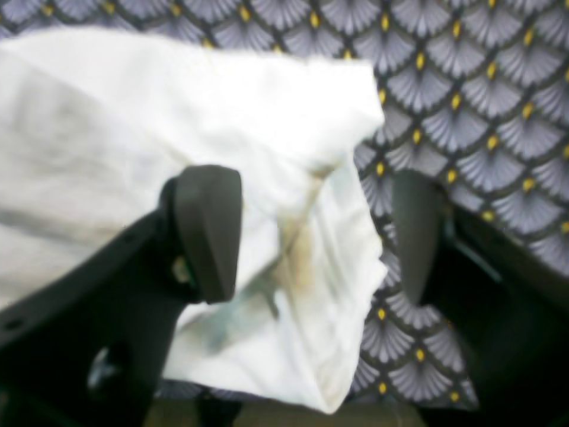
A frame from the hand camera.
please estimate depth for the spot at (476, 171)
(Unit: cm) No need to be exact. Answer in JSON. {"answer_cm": 16}
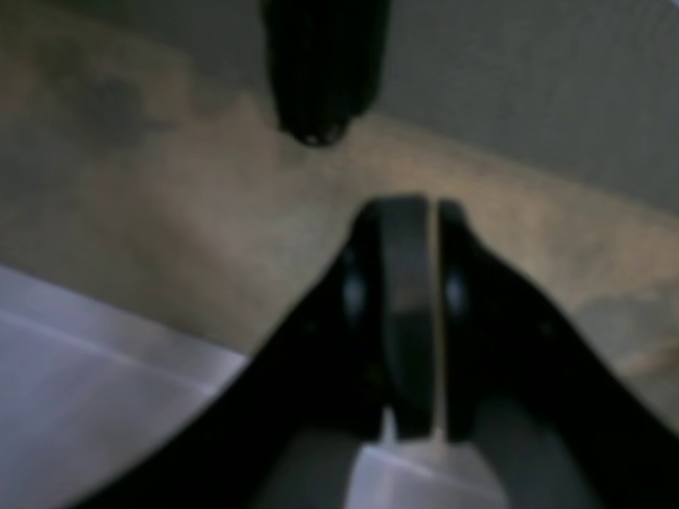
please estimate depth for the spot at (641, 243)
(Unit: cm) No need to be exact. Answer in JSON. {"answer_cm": 56}
